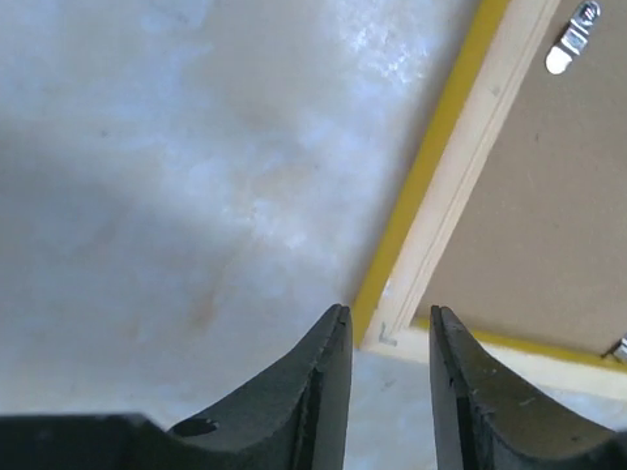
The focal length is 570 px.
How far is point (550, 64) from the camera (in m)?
0.18
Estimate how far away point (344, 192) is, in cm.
19.4
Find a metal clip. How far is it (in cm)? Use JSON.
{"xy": [570, 45], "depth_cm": 17.6}
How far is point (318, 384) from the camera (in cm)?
9.0
